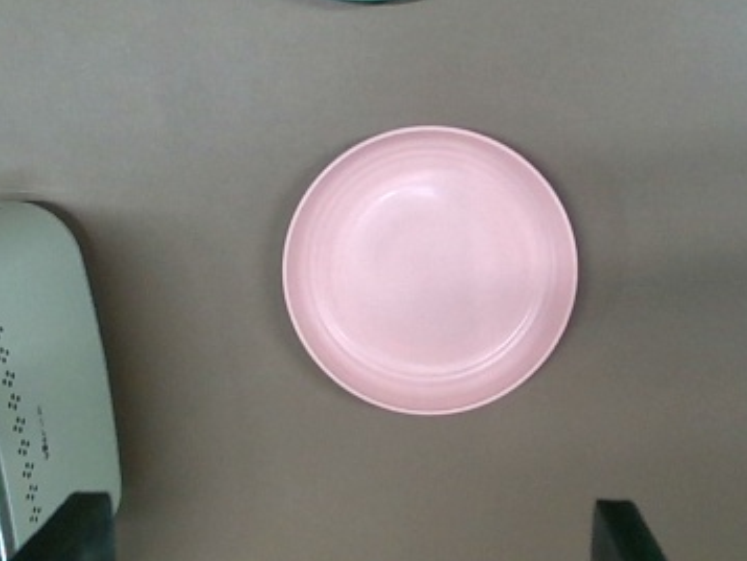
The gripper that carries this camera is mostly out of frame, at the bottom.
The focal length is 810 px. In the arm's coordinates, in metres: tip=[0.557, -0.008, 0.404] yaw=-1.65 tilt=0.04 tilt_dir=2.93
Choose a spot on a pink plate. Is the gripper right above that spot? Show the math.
Pink plate: at (432, 266)
Where the gripper would land: (394, 255)
Offset right in the picture ≈ 0.026 m
Offset up in the picture ≈ -0.008 m
Picture right, in the arm's axes = (cos(yaw), sin(yaw)) = (cos(-1.65), sin(-1.65)) = (-0.079, -0.997)
Picture up, in the arm's axes = (-sin(yaw), cos(yaw)) = (0.997, -0.079)
Move = offset right × picture right + offset up × picture up = 0.026 × (-0.079, -0.997) + (-0.008) × (0.997, -0.079) = (-0.010, -0.025) m
Goal = tip + move = (0.557, -0.008) + (-0.010, -0.025) = (0.547, -0.033) m
Length of the move = √((-0.010)² + (-0.025)²) = 0.027 m
Lined up (within 0.02 m)? 0.027 ≥ 0.02, so no
